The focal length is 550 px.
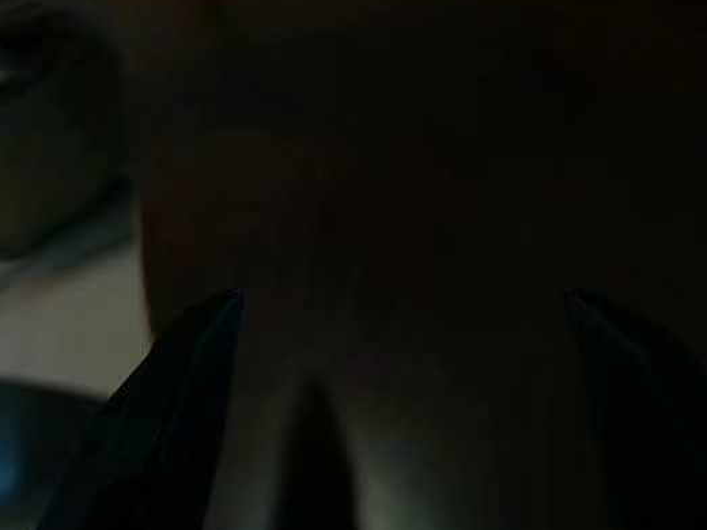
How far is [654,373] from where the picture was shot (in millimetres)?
78

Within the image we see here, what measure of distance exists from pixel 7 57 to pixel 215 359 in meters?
1.01

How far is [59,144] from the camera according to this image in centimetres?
89.1

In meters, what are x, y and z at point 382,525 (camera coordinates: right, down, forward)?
(0.006, 0.049, 0.107)

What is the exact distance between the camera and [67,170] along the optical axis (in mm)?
933

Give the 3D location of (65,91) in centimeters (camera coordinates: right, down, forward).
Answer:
(-46.0, -27.8, 85.6)

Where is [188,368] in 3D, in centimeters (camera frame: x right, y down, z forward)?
(-2.3, 1.5, 7.8)

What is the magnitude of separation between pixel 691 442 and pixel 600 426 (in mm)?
20

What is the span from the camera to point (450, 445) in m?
0.11

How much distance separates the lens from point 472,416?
4.20 inches

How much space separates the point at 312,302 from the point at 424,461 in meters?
0.04

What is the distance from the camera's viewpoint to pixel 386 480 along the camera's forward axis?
0.11 m

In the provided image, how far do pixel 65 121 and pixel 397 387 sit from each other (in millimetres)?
934

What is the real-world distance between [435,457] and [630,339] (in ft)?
0.14

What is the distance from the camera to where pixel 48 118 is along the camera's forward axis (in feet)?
2.82

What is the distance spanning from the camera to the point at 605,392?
88 mm

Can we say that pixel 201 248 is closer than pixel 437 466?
No

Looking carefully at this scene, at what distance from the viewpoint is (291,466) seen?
116mm

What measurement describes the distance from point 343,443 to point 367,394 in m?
0.01
